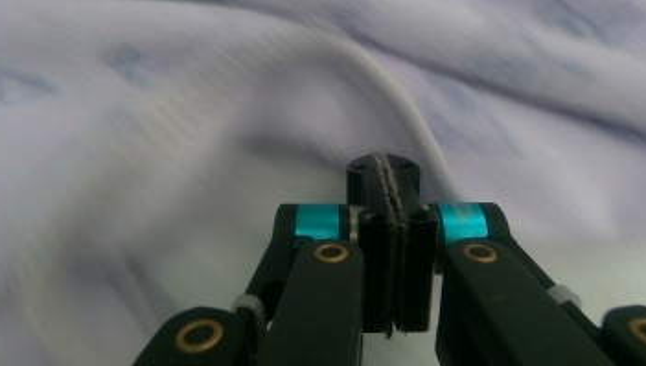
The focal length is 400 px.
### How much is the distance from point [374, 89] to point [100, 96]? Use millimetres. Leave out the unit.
94

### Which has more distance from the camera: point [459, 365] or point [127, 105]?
point [127, 105]

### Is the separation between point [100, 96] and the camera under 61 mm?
Nope

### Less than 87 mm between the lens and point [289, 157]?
Nope

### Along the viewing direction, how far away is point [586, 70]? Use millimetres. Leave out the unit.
152

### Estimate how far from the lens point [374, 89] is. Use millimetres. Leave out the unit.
133

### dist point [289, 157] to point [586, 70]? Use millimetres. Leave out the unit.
122

